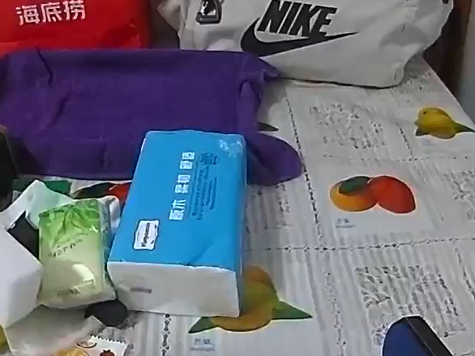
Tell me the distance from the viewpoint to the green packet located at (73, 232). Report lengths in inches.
13.9 in.
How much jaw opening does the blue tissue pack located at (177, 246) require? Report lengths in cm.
8.7 cm.
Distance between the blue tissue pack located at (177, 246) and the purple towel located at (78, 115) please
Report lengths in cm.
28.8 cm.
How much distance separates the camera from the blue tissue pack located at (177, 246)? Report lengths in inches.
13.1 in.
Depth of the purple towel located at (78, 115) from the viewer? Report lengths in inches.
22.5 in.
